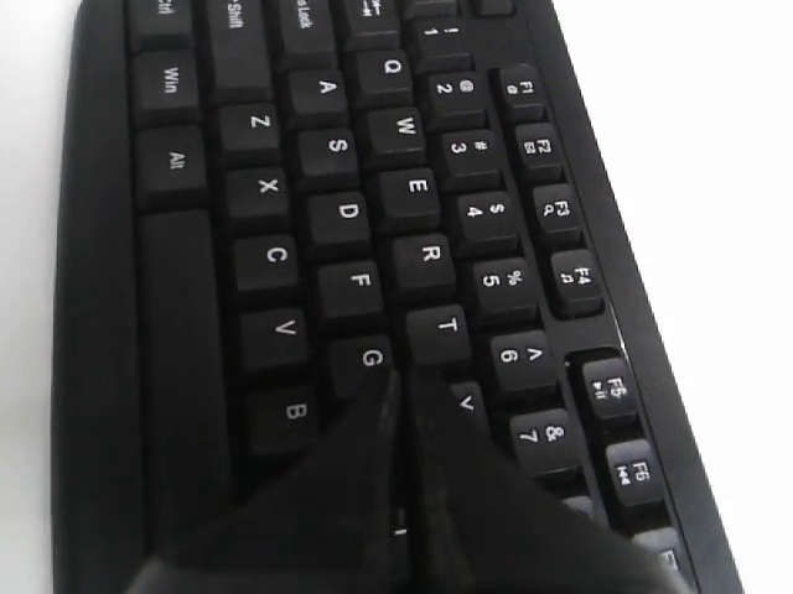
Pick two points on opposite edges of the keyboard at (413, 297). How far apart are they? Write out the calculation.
Real span ≈ 14.5 cm
Opposite edges: (56, 297), (646, 297)
Span in pixels = 646 - 56 = 590 px
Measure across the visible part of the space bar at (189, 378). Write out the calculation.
Real span ≈ 1.7 cm
Opposite edges: (144, 380), (222, 377)
Span in pixels = √((222 - 144)² + (380 - 377)²) = 78 px
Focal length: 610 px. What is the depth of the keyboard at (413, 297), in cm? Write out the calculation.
Depth = focal length · real span / span in pixels = 610 · 14.5 / 590 = 15.0 cm
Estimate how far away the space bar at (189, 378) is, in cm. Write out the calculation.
Depth = focal length · real span / span in pixels = 610 · 1.7 / 78 = 13.3 cm
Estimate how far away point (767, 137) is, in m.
0.207
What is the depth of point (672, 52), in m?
0.214
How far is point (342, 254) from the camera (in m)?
0.151
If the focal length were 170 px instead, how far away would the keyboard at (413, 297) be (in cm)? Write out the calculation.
Depth = focal length · real span / span in pixels = 170 · 14.5 / 590 = 4.2 cm
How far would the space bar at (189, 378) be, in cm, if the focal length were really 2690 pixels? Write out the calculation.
Depth = focal length · real span / span in pixels = 2690 · 1.7 / 78 = 58.6 cm
